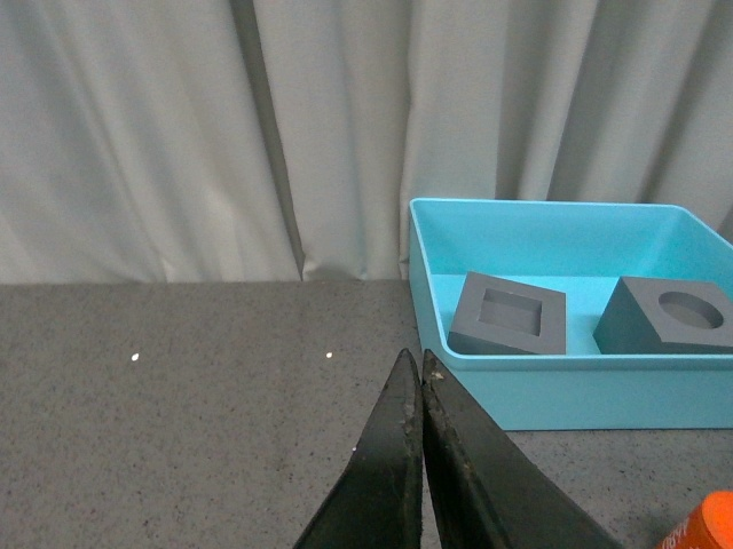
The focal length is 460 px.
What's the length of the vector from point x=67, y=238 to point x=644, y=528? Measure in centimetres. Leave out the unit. 59.8
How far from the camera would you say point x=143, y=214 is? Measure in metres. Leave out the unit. 0.496
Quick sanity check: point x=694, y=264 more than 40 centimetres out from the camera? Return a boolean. true
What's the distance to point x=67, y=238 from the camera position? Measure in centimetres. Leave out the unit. 49.6
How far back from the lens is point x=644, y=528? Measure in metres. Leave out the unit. 0.326
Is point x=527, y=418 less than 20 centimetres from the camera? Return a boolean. false
